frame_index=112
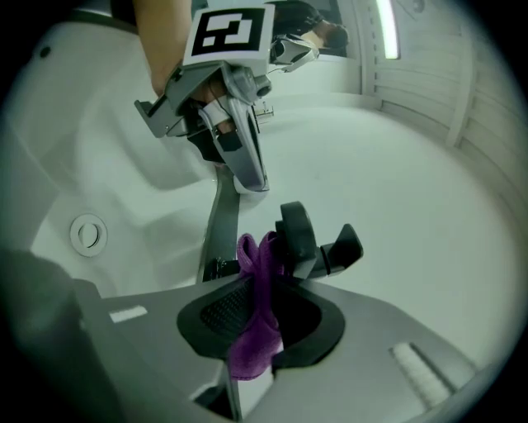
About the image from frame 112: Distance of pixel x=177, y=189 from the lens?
23.0 cm
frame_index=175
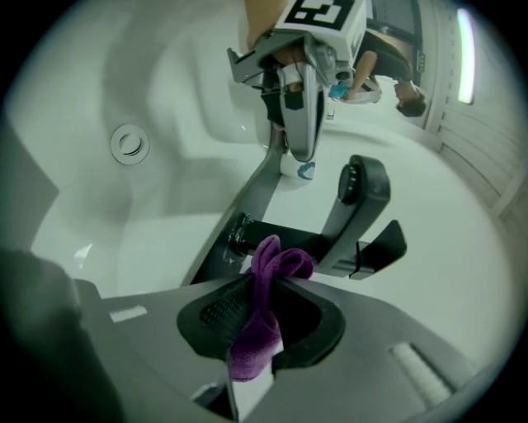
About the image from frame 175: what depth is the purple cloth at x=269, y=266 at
11.1 cm
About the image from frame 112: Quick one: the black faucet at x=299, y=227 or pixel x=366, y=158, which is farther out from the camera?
pixel x=366, y=158
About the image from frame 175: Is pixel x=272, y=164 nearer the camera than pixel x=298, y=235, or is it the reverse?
pixel x=298, y=235
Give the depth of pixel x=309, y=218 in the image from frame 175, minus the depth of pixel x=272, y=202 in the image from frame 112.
-7.5 cm
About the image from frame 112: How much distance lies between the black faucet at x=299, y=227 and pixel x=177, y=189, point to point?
26.7 cm
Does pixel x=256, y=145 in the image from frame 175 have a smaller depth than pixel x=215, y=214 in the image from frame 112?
no
